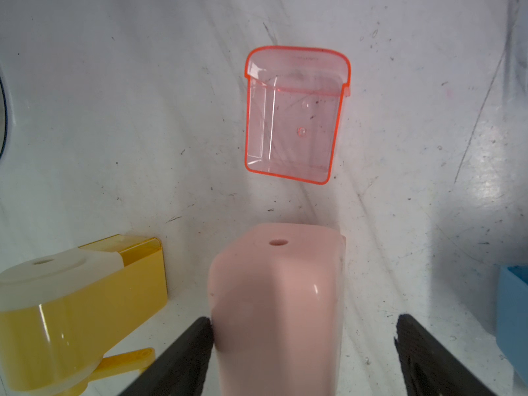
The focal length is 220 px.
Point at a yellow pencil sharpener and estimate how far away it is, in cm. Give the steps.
Pixel: (68, 301)
Opposite edges: (64, 252), (101, 377)
Span in pixels = sqrt((101 - 64)^2 + (377 - 252)^2) = 130 px
True span: about 8.3 cm
Distance from the camera = focal length * true span / span in pixels = 220 * 8.3 / 130 = 14.0 cm
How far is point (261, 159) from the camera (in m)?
0.15
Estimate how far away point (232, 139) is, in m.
0.15
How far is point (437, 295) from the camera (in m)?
0.14
